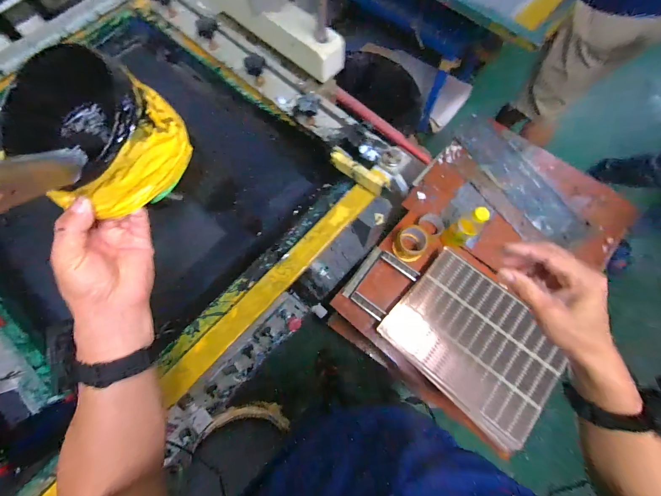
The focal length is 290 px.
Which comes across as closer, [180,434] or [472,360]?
[180,434]

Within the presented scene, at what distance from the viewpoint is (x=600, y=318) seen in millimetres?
280

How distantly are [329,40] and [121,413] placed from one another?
0.668 metres

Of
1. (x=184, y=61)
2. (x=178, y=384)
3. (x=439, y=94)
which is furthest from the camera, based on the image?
(x=439, y=94)

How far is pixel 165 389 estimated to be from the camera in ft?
1.426

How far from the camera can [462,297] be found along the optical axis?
2.835 ft

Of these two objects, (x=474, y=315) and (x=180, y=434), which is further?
(x=474, y=315)

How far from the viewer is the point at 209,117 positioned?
0.754 meters

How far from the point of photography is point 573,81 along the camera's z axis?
105.2cm

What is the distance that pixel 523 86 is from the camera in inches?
51.46

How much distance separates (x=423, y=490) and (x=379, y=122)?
1.054 meters

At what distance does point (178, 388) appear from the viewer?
17.37 inches

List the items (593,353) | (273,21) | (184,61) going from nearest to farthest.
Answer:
(593,353), (273,21), (184,61)

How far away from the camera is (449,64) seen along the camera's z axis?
139.6cm

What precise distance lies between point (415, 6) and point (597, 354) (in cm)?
150.0

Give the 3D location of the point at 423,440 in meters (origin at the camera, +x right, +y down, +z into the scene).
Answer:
(0.298, 0.614, 0.919)

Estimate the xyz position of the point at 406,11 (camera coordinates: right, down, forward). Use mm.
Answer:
(338, -1052, 1281)

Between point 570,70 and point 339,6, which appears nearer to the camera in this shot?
point 570,70

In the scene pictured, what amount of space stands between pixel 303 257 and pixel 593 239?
1.109 metres

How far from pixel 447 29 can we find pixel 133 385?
64.99 inches

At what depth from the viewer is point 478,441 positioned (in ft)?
2.755

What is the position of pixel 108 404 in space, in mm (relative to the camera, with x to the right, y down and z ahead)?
(-224, 157, 290)

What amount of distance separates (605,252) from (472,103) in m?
1.052
